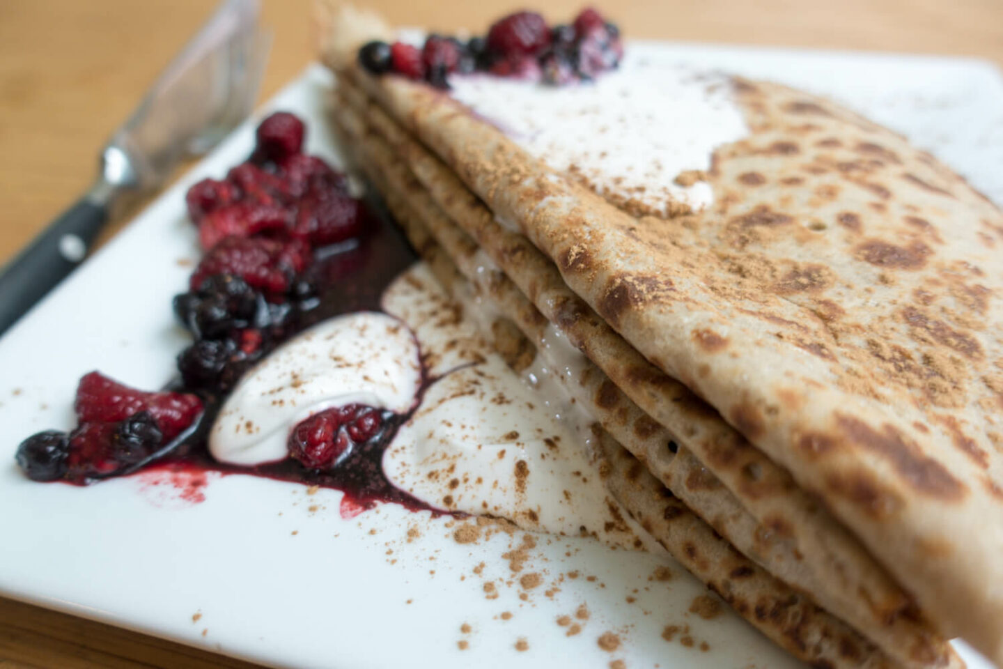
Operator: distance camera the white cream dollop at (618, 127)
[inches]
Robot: Maybe 8.4 inches.
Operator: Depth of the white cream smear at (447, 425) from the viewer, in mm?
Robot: Approximately 183 millimetres.
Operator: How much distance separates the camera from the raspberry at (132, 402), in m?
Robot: Estimated at 0.182 metres.
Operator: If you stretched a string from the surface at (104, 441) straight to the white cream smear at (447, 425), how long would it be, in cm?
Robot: About 6.4 centimetres.
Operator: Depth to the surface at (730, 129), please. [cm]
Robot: Close to 21.5 centimetres.
